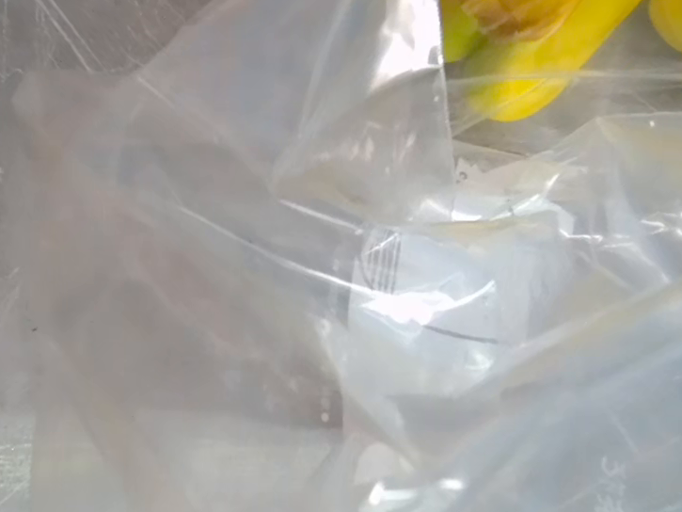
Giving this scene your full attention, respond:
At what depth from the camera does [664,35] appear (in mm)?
262

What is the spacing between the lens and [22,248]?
0.22 meters

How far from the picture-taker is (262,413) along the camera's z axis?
242 millimetres

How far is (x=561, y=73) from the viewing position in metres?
0.25

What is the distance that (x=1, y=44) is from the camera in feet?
0.72

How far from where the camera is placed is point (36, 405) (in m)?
0.22

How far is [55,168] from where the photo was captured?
225 mm

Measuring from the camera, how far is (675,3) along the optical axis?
0.793 ft

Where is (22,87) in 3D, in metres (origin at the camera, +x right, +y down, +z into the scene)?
(-0.118, -0.058, 0.222)

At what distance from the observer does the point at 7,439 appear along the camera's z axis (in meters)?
0.22

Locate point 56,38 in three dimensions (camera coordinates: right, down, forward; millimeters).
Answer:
(-106, -75, 226)
